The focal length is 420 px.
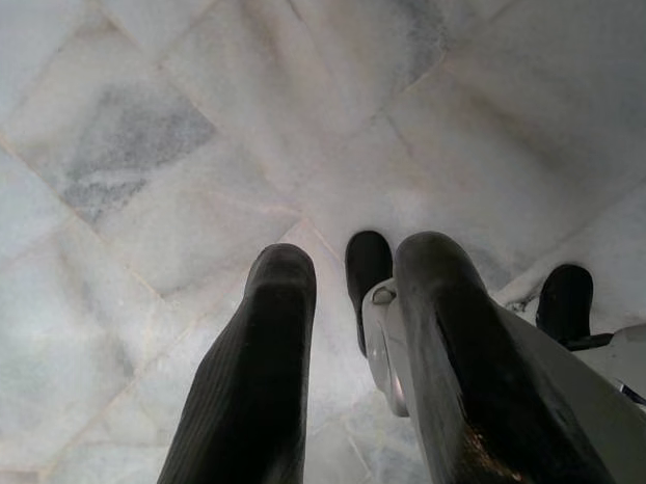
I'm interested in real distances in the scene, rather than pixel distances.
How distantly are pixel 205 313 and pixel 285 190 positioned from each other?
0.750 feet

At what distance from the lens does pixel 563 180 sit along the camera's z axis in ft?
2.021

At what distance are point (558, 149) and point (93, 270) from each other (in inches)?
28.73

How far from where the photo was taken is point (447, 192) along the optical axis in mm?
626

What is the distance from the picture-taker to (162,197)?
64.7 cm

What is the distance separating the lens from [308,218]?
64.0 centimetres

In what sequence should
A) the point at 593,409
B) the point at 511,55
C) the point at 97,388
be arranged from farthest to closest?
the point at 97,388
the point at 511,55
the point at 593,409

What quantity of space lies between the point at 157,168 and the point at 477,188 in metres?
0.482

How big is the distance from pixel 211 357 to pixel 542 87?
2.212 ft

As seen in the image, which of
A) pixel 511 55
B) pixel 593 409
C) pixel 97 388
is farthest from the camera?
pixel 97 388

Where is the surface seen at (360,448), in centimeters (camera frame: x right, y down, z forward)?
(6.0, 32.8, 66.8)

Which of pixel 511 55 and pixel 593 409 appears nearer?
pixel 593 409

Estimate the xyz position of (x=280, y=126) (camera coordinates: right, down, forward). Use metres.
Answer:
(-0.062, -0.172, 0.628)

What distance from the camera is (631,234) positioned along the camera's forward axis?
61.9cm

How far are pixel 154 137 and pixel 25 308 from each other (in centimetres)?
34.7

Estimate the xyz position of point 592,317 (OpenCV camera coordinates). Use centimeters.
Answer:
(41.2, 11.5, 63.6)

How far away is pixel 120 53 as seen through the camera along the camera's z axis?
0.629 meters

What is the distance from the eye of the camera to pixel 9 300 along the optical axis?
2.217ft

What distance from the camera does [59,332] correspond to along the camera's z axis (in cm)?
67.6

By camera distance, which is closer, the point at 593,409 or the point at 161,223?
the point at 593,409

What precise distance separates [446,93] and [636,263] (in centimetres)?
38.1

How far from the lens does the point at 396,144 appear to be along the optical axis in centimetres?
62.3
